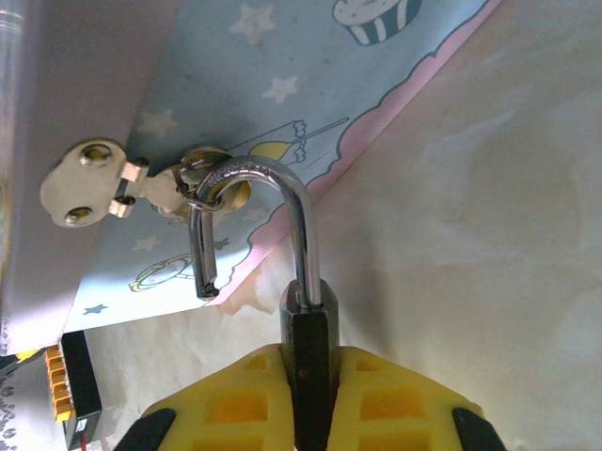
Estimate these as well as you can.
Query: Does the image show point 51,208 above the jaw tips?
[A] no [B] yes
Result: B
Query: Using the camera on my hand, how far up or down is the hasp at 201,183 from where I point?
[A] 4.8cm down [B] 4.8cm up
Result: B
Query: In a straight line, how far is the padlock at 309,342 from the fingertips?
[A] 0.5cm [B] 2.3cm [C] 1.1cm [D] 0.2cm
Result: B
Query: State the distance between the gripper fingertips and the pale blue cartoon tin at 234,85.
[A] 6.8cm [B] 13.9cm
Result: A
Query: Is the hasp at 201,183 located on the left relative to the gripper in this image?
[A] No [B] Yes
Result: B
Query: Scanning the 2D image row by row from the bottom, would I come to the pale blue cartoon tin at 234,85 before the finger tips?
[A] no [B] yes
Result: A
